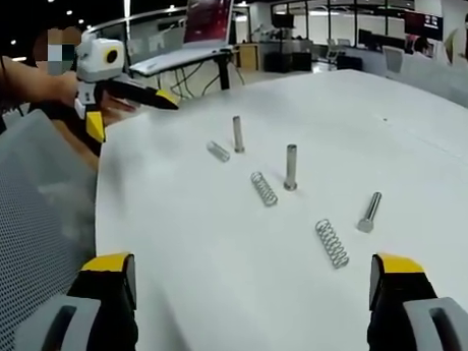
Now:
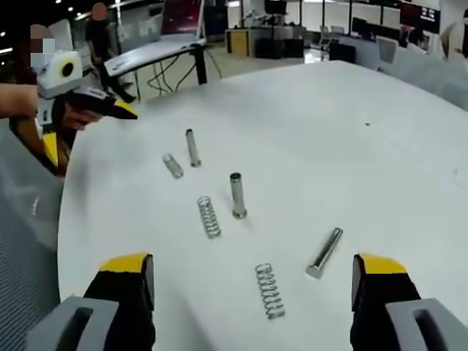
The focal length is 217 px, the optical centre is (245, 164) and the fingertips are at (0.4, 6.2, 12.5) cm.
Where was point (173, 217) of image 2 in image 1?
[227, 192]
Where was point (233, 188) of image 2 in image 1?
[288, 158]
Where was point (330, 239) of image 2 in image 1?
[372, 200]
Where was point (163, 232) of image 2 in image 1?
[218, 205]
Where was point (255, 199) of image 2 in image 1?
[302, 175]
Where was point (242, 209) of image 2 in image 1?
[293, 182]
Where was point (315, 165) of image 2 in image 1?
[347, 150]
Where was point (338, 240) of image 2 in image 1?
[379, 201]
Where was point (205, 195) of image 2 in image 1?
[256, 171]
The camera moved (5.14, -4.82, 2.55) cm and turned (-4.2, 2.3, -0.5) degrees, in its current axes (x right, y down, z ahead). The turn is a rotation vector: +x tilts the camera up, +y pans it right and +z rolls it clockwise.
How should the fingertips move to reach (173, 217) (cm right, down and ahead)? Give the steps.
Same point in image 1: (227, 192)
Lens distortion: too large to triangulate
Depth ≈ 24.4 cm
Right of the camera ≈ -8.6 cm
Down from the camera ≈ 6.3 cm
From the fingertips = (right, down, depth) - fingertips = (-8.6, 6.3, 24.4) - (0.4, 6.2, 12.5) = (-9.0, 0.1, 11.9) cm
Is that point where the fingertips would close? no
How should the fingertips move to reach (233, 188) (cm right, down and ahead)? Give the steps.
Same point in image 1: (288, 158)
Lens distortion: small
With the camera's turn undone = (288, 158) rotated by (4.2, -2.3, 0.5) degrees = (279, 142)
Shift in x = 279 - 233 = 46 px
Pixels from centre = 279 - 245 = 34 px
Depth = (focal length * move right - pixels from centre * move ahead) / shift = (217 * 5.14 - 34 * 2.55) / 46 = (1115.38 - 86.7) / 46 = 1028.68 / 46 = 22.4 cm
Right of the camera = (x - centre x) * depth / focal length = (233 - 245) * 22.4 / 217 = -1.2 cm
Down from the camera = (y - centre y) * depth / focal length = (188 - 164) * 22.4 / 217 = 2.5 cm
From the fingertips = (right, down, depth) - fingertips = (-1.2, 2.5, 22.4) - (0.4, 6.2, 12.5) = (-1.6, -3.7, 9.9) cm
Is that point where the fingertips would close? no
